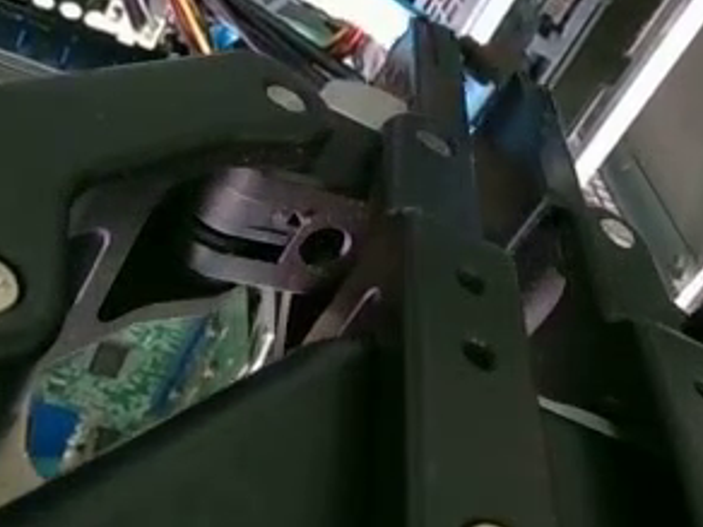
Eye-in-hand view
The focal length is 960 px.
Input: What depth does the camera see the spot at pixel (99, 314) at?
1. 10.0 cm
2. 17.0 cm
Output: 1. 10.0 cm
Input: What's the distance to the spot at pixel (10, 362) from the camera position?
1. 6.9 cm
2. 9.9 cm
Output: 1. 6.9 cm
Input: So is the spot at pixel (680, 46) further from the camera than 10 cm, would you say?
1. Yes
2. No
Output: 1. Yes
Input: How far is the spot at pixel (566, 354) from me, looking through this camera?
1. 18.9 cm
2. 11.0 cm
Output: 2. 11.0 cm
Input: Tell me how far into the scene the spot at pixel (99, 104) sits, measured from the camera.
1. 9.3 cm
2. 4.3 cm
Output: 1. 9.3 cm
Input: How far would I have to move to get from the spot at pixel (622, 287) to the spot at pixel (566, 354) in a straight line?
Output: 1.1 cm
